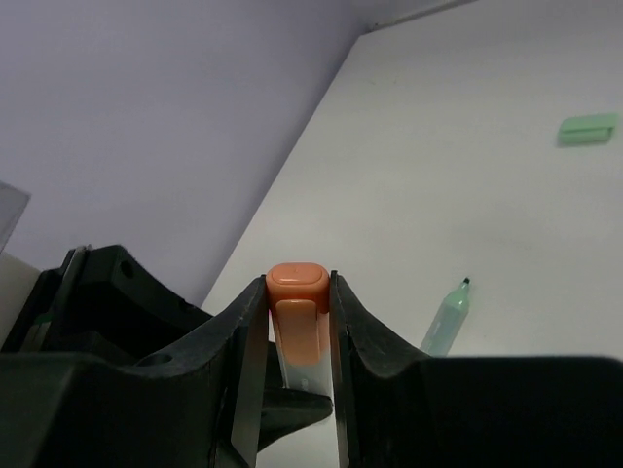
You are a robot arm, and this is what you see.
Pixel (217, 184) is 5.9 centimeters above the table.
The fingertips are 21.9 centimeters off the table.
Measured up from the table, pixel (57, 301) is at 28.6 centimeters.
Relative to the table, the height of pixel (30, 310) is 29.2 centimeters.
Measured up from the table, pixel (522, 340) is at 0.0 centimeters.
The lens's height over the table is 31.3 centimeters.
